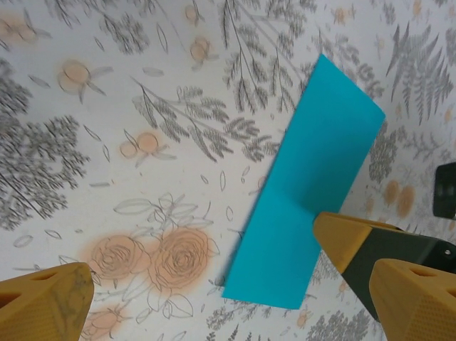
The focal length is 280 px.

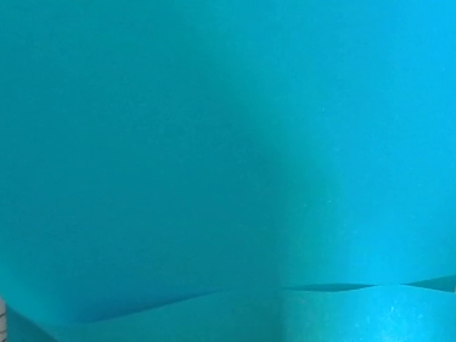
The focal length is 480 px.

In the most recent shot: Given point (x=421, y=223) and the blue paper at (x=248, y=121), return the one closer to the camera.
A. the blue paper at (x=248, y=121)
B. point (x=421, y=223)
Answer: A
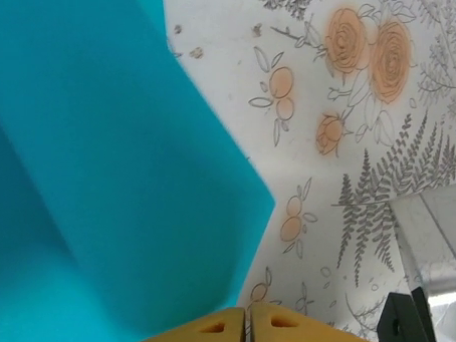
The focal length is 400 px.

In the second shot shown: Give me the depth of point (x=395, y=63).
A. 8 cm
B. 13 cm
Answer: A
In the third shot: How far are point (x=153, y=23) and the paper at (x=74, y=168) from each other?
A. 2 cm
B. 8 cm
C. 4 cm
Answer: C
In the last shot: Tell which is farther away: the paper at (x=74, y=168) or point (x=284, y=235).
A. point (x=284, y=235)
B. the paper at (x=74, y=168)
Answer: A
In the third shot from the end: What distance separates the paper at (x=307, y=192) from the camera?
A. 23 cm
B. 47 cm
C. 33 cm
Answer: A
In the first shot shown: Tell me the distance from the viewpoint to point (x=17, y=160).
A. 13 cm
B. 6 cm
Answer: A
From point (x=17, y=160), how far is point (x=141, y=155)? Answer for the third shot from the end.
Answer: 6 cm.
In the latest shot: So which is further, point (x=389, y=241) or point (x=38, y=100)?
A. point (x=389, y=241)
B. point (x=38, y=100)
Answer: A
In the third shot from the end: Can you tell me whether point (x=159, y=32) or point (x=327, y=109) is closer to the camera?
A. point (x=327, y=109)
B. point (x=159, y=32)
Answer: B
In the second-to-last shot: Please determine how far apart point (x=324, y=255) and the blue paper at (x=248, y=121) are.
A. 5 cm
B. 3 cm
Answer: B
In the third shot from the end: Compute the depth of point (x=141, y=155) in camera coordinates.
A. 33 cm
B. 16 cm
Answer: B
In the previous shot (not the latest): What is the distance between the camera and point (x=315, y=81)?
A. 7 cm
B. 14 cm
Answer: A
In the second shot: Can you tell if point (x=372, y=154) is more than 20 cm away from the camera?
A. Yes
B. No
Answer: B
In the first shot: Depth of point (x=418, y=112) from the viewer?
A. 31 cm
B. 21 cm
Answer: A
